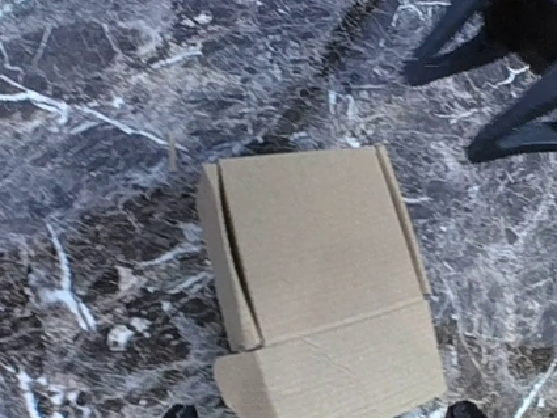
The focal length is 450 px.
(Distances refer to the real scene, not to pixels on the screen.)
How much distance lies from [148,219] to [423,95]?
10.68 inches

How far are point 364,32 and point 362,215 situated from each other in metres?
0.227

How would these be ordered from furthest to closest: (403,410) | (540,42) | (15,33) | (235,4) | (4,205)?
(235,4) > (15,33) > (4,205) > (403,410) > (540,42)

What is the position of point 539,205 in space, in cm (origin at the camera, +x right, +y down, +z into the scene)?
(25.9, -0.2, 39.6)

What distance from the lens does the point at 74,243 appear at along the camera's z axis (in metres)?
0.263

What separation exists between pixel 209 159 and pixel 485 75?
1.054ft

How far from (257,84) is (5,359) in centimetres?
26.5

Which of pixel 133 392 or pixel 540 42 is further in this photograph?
pixel 133 392

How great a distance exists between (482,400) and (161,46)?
37.4 centimetres

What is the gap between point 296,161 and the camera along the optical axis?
0.257 m

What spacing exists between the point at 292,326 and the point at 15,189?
197 millimetres

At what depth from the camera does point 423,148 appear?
14.65 inches

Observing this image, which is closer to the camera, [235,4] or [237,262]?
[237,262]

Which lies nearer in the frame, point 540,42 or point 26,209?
point 540,42

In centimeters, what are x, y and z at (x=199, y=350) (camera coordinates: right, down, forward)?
(-4.9, 8.6, 26.4)

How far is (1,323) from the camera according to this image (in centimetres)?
23.2

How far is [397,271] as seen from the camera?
253 millimetres

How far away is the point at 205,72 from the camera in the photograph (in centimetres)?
33.3

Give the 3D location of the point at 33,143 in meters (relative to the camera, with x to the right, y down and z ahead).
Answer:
(-0.168, -0.043, 0.274)

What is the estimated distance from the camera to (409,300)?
0.249 metres

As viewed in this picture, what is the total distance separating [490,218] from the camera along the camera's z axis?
0.369 metres

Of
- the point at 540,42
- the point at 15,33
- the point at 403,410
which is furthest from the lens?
the point at 15,33

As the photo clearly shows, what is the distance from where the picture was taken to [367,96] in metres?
0.374
